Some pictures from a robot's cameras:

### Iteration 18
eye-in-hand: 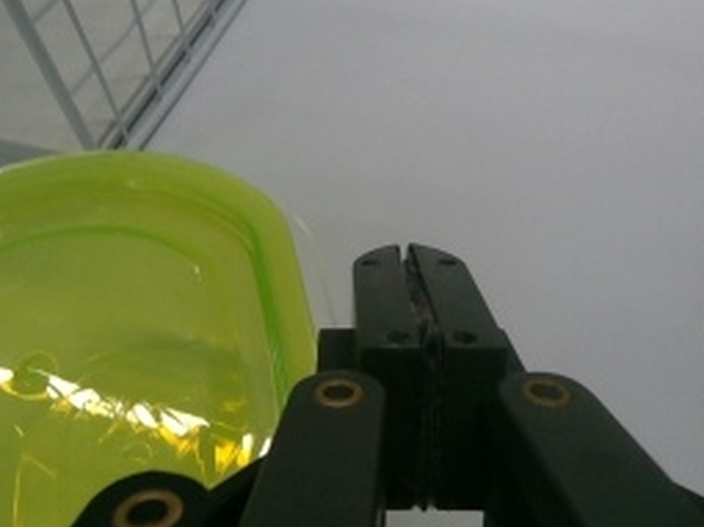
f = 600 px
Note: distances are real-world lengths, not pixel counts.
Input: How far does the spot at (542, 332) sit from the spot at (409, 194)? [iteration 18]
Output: 0.065 metres

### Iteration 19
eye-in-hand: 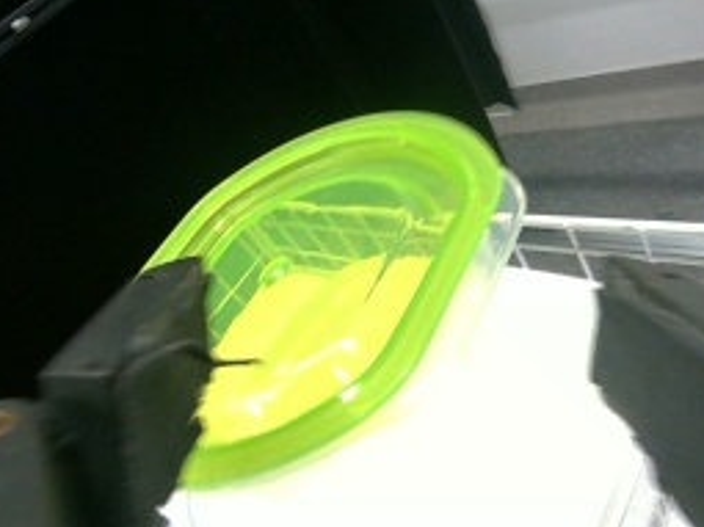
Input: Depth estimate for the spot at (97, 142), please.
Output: 1.059 metres
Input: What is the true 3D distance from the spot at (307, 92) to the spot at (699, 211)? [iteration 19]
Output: 0.887 metres
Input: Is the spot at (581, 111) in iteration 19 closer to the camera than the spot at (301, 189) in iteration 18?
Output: No
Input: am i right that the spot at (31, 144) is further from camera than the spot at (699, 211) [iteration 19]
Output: No
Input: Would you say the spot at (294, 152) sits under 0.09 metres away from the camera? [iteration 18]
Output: No
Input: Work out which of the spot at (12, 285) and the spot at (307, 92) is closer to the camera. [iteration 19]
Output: The spot at (12, 285)
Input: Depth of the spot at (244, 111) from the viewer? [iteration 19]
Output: 1.230 metres
